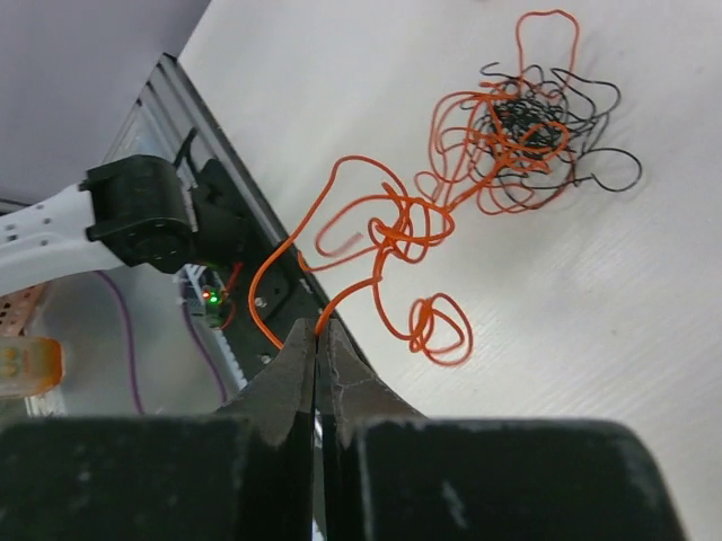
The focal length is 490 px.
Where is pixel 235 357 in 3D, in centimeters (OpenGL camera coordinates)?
(-12.6, -8.8, -47.9)

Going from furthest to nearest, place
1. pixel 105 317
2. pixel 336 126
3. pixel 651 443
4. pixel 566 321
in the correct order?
pixel 105 317
pixel 336 126
pixel 566 321
pixel 651 443

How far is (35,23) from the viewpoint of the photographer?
0.529 metres

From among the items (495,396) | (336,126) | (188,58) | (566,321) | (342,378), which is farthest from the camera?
(188,58)

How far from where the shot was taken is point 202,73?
570mm

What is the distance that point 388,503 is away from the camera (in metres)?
0.031

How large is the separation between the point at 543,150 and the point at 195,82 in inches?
17.07

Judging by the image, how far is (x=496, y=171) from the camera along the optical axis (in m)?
0.343

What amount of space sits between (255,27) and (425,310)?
1.208 ft

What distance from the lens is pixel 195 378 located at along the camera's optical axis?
1.686 ft

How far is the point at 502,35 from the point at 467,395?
0.839 feet

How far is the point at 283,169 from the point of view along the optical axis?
0.473 m

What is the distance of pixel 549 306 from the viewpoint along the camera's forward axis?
0.318 m

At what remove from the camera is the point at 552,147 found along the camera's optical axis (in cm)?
32.0

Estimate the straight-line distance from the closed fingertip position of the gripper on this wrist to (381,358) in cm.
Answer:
24.4

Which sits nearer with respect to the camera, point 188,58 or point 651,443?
point 651,443

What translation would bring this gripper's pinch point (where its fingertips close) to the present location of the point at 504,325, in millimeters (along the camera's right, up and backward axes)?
(109, -19, -185)

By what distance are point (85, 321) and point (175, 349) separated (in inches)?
9.21

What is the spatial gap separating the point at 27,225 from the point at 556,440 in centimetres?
43.5

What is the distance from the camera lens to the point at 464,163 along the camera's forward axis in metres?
0.362

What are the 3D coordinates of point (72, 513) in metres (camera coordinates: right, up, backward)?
(-0.018, -0.015, -0.029)

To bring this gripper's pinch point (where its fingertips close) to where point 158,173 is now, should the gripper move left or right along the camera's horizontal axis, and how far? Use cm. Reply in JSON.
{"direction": "left", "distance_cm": 15.5}

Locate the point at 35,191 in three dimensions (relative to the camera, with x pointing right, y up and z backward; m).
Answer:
(-0.471, 0.115, -0.667)

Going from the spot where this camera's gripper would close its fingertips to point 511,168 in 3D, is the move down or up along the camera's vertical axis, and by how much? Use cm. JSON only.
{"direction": "up", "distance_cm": 8.6}

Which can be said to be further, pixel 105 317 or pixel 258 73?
pixel 105 317

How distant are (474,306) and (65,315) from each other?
0.651 meters

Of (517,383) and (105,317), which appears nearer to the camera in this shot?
(517,383)
